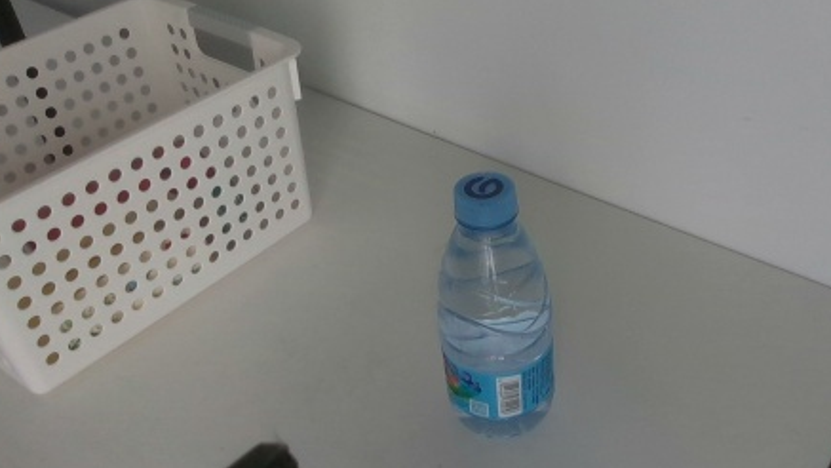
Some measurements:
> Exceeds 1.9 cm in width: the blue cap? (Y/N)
Y.
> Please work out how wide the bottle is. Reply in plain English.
I'd put it at 5.9 cm.
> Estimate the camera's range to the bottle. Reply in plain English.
44.4 cm.
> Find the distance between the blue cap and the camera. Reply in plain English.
Roughly 41.6 cm from the viewpoint.
